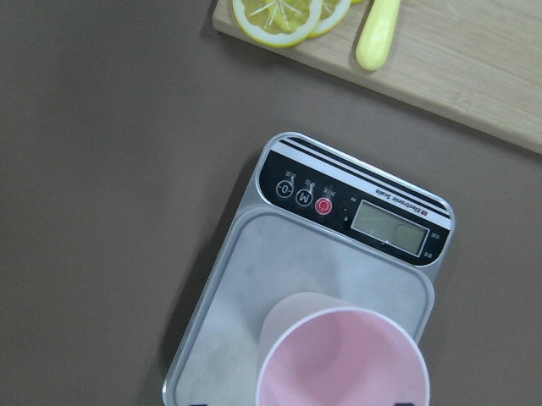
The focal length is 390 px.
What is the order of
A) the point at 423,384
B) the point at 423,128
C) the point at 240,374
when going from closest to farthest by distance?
1. the point at 423,384
2. the point at 240,374
3. the point at 423,128

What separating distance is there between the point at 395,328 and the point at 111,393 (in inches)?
8.12

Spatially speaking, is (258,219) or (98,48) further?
(98,48)

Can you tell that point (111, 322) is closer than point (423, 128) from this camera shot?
Yes

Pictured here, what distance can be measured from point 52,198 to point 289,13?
201 millimetres

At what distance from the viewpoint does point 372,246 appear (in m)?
0.272

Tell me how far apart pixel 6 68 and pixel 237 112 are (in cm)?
15.6

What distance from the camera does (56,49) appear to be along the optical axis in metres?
0.264

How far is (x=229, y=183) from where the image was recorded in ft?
0.919

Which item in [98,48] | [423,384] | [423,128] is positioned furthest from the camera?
[423,128]

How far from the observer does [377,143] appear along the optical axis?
11.56 inches

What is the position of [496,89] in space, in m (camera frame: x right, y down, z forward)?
(0.165, -0.085, 0.287)

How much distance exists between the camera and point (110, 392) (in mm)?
272

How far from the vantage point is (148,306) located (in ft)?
0.900

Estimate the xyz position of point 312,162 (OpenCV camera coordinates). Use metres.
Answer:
(0.027, -0.029, 0.266)

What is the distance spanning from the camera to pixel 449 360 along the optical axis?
0.997 ft

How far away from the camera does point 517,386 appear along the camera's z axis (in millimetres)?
312

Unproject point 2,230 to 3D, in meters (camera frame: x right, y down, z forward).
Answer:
(-0.180, 0.017, 0.262)

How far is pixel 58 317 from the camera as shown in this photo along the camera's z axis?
0.267 m

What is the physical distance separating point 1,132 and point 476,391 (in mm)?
395

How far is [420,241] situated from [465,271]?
59 mm

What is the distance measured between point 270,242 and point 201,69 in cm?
13.1

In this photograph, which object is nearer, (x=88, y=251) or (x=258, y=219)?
(x=258, y=219)
